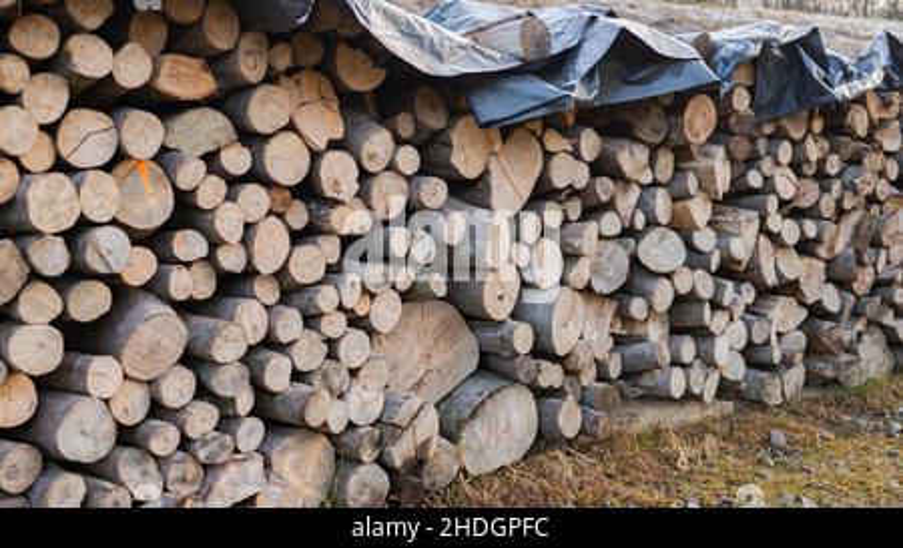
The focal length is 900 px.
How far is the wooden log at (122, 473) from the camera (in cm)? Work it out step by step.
Opposite edges: (102, 458), (161, 495)
Actual span ≈ 21.7 cm
Span in the image = √((161 − 102)² + (495 − 458)²) = 70 px
Depth = focal length × actual span / span in the image = 900 × 21.7 / 70 = 279.0 cm
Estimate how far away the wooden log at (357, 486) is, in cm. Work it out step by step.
Opposite edges: (333, 486), (390, 486)
Actual span ≈ 21.5 cm
Span in the image = 390 − 333 = 57 px
Depth = focal length × actual span / span in the image = 900 × 21.5 / 57 = 339.5 cm
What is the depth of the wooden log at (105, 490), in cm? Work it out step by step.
Opposite edges: (84, 498), (131, 498)
Actual span ≈ 14.4 cm
Span in the image = 131 − 84 = 47 px
Depth = focal length × actual span / span in the image = 900 × 14.4 / 47 = 275.7 cm
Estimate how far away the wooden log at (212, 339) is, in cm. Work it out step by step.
Opposite edges: (188, 336), (248, 345)
Actual span ≈ 20.3 cm
Span in the image = √((248 − 188)² + (345 − 336)²) = 61 px
Depth = focal length × actual span / span in the image = 900 × 20.3 / 61 = 299.5 cm
